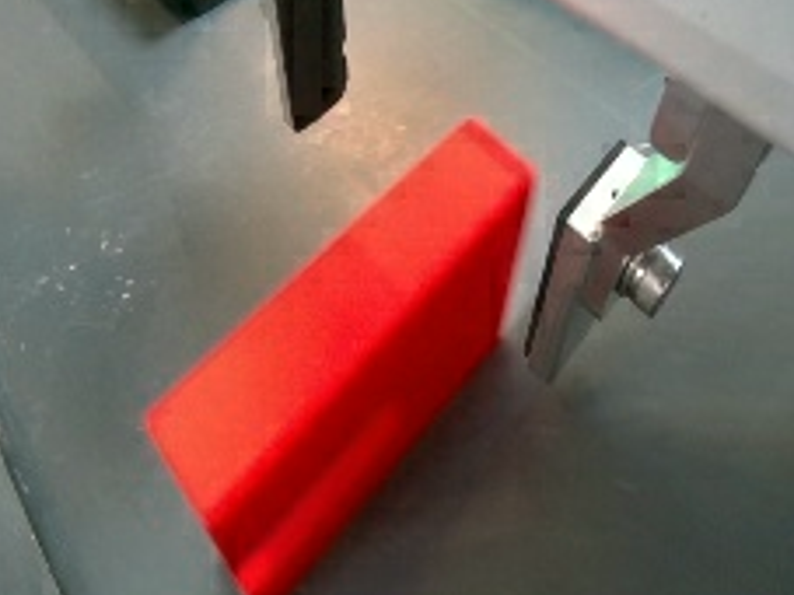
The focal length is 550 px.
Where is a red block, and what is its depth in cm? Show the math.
Position in the image: (306, 411)
Endpoints: (204, 518), (525, 196)
Apparent span = sqrt((525 - 204)**2 + (518 - 196)**2) = 455 px
Physical span ~ 9.4 cm
Depth = focal length * physical span / apparent span = 550 * 9.4 / 455 = 11.4 cm
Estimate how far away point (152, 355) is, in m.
0.19
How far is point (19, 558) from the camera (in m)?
0.14
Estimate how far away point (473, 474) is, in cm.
13.4
